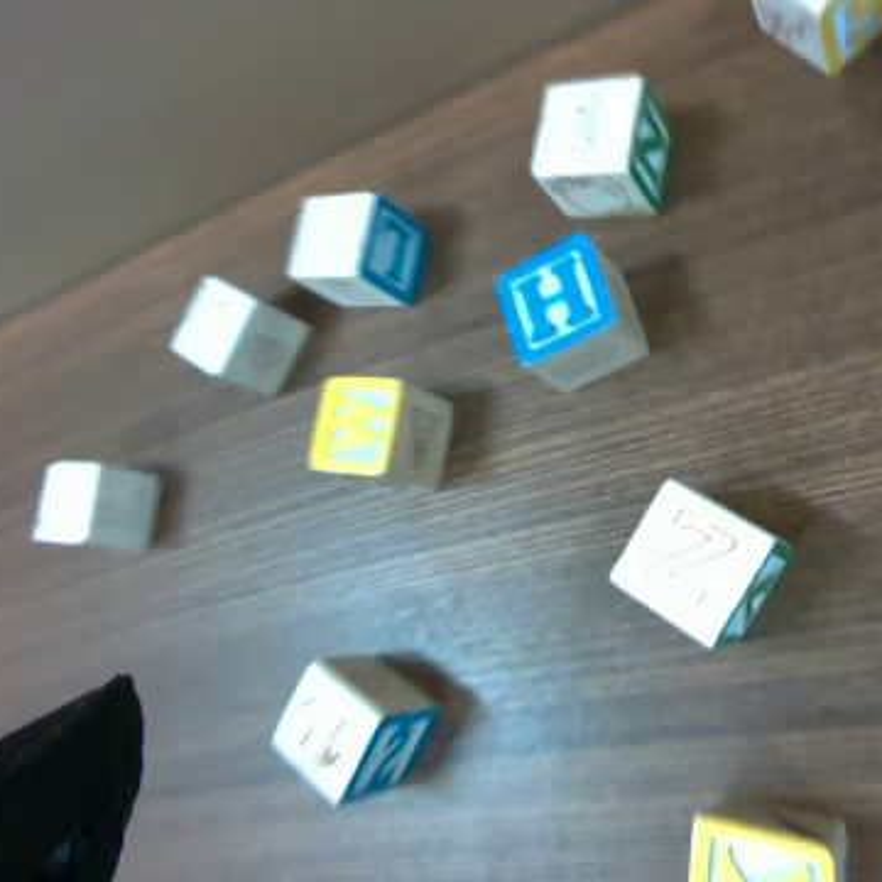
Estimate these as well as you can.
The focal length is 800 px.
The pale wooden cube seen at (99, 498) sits 11.7 inches from the camera.
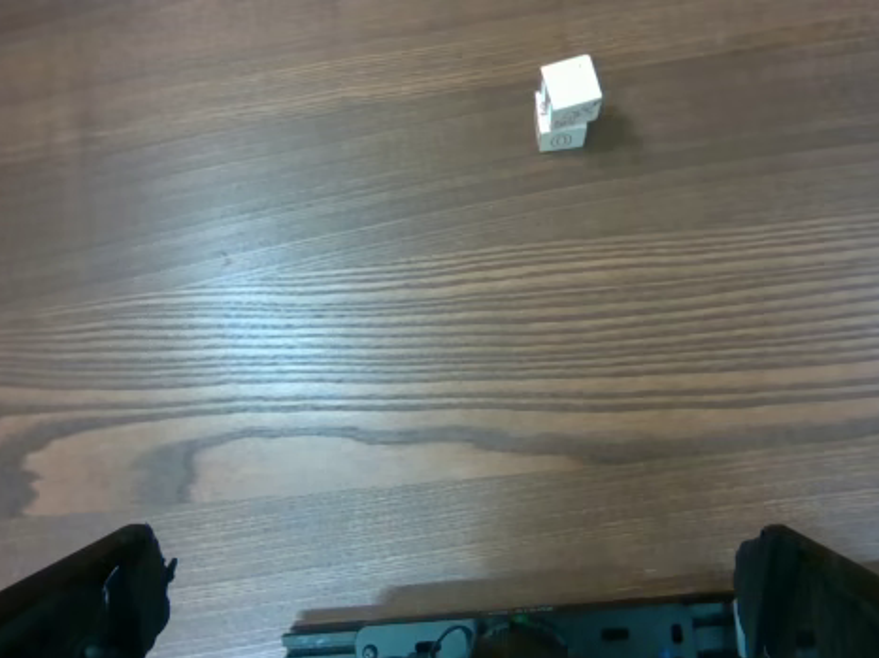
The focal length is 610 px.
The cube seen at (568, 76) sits 14.3 inches from the camera.
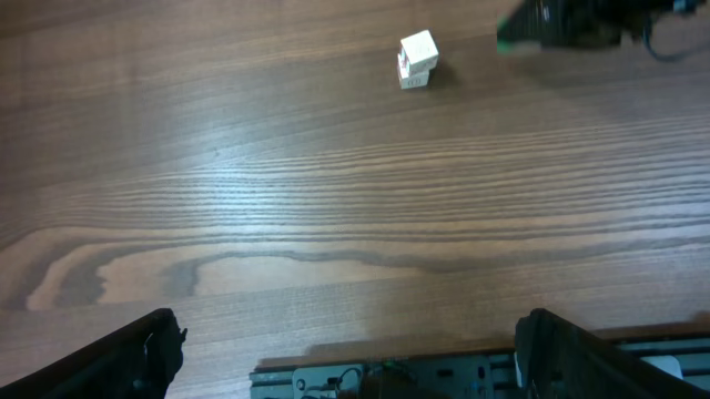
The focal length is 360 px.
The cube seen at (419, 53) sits 14.2 inches from the camera.
